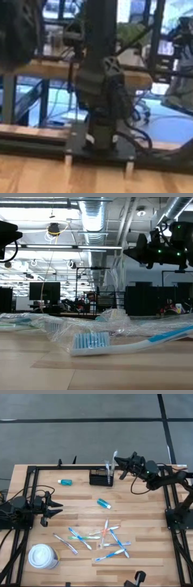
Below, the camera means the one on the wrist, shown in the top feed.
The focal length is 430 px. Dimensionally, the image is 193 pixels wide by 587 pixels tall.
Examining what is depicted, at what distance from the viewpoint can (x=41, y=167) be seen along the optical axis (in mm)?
703

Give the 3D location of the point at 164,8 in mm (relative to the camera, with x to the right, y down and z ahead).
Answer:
(686, -873, 4368)

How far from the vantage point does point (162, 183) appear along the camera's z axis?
0.69 meters

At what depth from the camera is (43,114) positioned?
2.89 metres

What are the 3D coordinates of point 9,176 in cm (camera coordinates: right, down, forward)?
(-13.4, 12.4, 65.0)

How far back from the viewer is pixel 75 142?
0.77 m

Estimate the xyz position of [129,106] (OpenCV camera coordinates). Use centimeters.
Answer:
(5.7, 2.0, 74.5)

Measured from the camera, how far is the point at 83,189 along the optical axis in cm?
62.9

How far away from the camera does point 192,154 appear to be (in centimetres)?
74.9

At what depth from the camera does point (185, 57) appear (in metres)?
2.19

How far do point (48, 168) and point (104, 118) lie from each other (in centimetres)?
13.0

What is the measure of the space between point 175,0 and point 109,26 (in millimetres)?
3850

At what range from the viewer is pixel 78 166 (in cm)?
72.3

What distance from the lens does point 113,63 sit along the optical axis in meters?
0.71
